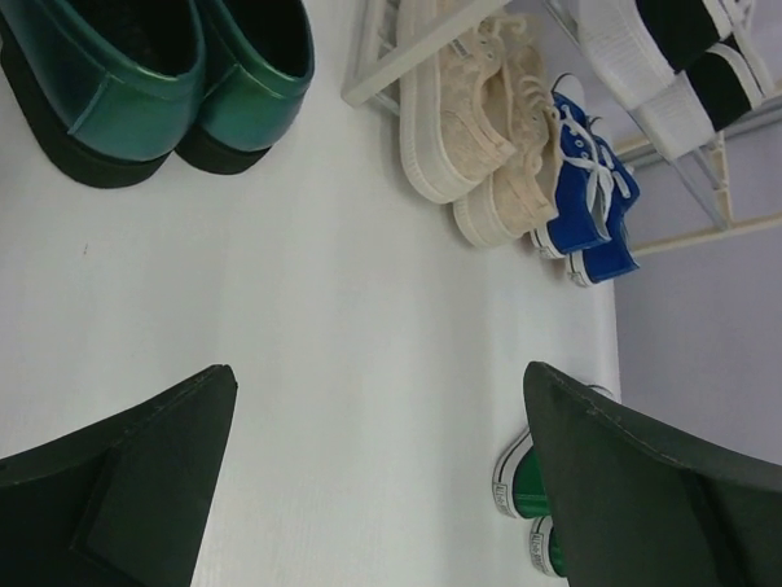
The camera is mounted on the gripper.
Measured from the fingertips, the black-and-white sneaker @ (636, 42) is 317 millimeters away.
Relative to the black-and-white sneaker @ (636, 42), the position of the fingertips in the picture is lower.
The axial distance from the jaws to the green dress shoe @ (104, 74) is 156 millimeters.
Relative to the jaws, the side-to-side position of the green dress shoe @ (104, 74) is 130 millimeters left.
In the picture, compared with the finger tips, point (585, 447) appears lower.
